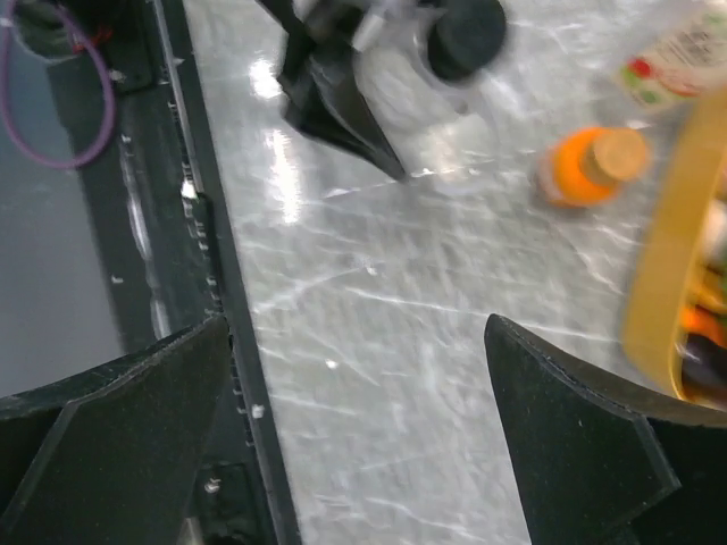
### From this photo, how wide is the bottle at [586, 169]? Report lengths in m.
0.059 metres

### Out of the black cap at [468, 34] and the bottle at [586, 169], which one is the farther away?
the bottle

